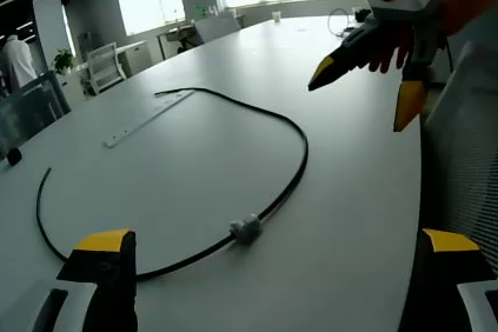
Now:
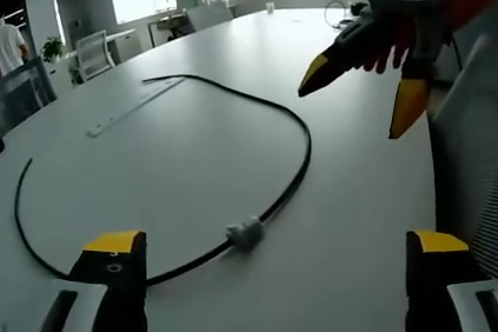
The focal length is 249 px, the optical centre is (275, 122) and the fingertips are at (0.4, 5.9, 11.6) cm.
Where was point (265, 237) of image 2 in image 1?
[263, 233]
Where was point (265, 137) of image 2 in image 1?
[268, 144]
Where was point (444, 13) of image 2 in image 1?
[437, 22]
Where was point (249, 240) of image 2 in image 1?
[248, 235]
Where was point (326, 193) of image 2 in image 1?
[325, 192]
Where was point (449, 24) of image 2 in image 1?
[443, 30]
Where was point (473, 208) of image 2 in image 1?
[462, 206]
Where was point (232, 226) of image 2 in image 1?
[234, 223]
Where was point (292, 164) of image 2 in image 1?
[290, 167]
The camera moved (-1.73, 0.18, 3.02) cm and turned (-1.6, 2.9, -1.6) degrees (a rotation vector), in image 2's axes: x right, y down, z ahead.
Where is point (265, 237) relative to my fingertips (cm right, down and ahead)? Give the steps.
Match in image 1: (263, 233)
Lens distortion: small
Corrected for the turn = (263, 233) rotated by (1.6, -2.9, 1.6) degrees = (248, 225)
Parallax in x = 248 - 265 = -17 px
Pixels from centre = 248 - 275 = -27 px
Depth = (focal length · move right - pixels from centre · move ahead) / parallax = (249 · (-1.73) - (-27) · 3.02) / (-17) = (-430.77 - (-81.54)) / (-17) = -349.23 / (-17) = 20.5 cm
Right of the camera ≈ -1.0 cm
Down from the camera ≈ 10.2 cm
Offset = (right, down, depth) - fingertips = (-1.0, 10.2, 20.5) - (0.4, 5.9, 11.6) = (-1.4, 4.3, 8.9) cm
Would the fingertips close on that exact spot? no
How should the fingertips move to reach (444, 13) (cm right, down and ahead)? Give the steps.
Match in image 1: (437, 22)
Lens distortion: too large to triangulate
Estimated depth ≈ 19.1 cm
Right of the camera ≈ 17.0 cm
Down from the camera ≈ -11.0 cm
Offset = (right, down, depth) - fingertips = (17.0, -11.0, 19.1) - (0.4, 5.9, 11.6) = (16.6, -16.9, 7.5) cm
Would the fingertips close on that exact spot? no
